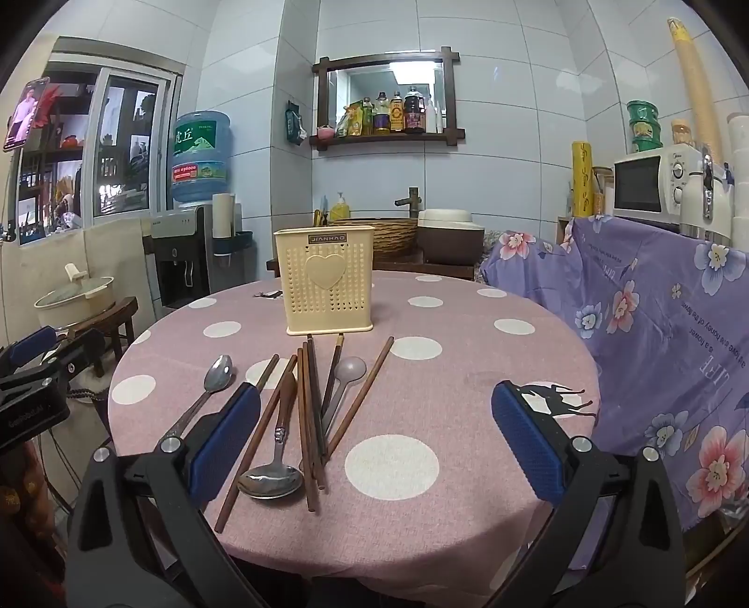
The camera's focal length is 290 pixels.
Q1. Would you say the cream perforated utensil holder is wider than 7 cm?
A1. Yes

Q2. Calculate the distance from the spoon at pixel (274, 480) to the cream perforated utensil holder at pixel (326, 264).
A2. 29.6 cm

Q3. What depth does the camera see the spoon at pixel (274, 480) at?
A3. 15.8 cm

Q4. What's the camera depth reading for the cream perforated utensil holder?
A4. 39.9 cm

